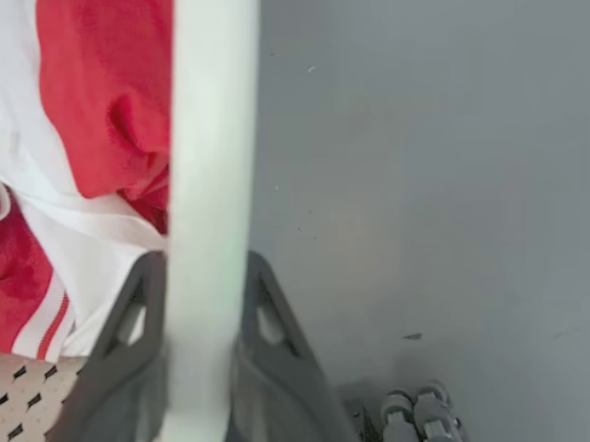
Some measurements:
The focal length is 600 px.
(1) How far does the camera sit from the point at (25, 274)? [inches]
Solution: 7.8 in
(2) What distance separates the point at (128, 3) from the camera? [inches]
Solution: 5.7 in
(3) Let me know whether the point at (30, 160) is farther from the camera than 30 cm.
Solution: no
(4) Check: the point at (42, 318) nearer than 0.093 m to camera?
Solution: no
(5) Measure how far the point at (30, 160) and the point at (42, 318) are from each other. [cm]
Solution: 7.1 cm
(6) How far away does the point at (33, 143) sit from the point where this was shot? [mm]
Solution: 151 mm
